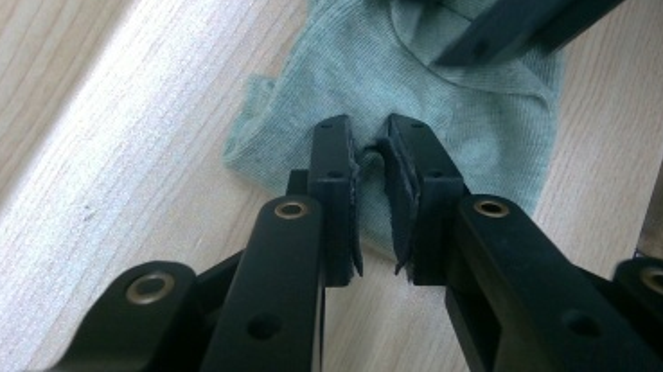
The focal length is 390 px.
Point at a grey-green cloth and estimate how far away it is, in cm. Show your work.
Location: (428, 87)
Endpoints: (304, 28), (546, 159)
Size in the image = √((546 − 304)² + (159 − 28)²) = 275 px
Actual size ≈ 7.4 cm
Distance = focal length × actual size ÷ size in the image = 390 × 7.4 ÷ 275 = 10.5 cm
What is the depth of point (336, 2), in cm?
10.1
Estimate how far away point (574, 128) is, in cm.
12.7
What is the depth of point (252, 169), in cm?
10.1
